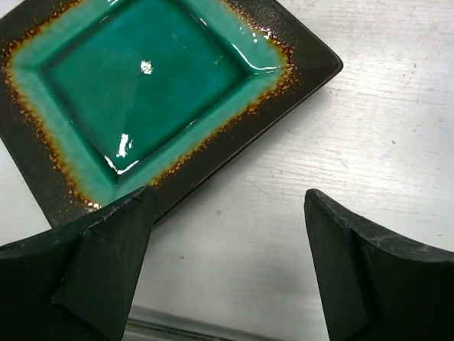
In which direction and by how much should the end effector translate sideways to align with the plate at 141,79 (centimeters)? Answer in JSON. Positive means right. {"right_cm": -6.7}
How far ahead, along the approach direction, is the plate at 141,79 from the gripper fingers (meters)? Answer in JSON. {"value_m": 0.104}
